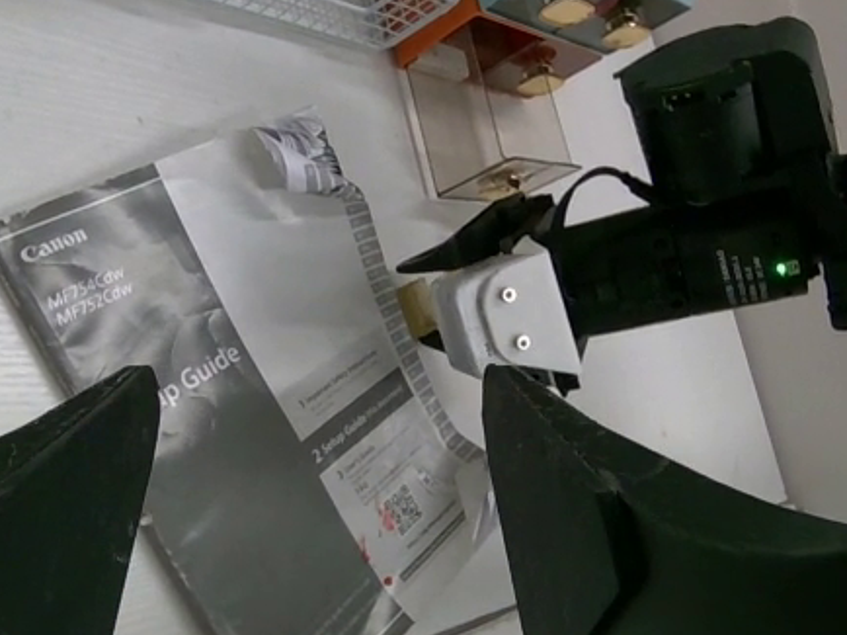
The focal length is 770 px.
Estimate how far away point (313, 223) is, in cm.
40.0
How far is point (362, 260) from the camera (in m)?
0.41
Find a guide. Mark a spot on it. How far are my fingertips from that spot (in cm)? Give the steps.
Where the fingertips would meet: pixel (314, 382), depth: about 14.9 cm
Guide: pixel (242, 424), depth: about 35.7 cm
Ahead = object depth - fingertip depth = 35.7 - 14.9 = 20.8 cm
Right of the fingertips: about -4.2 cm
Down from the fingertips: about 4.3 cm
Distance = sqrt(ahead^2 + right^2 + down^2) = sqrt(20.8^2 + (-4.2)^2 + 4.3^2) = 21.7 cm
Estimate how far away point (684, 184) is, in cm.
30.9
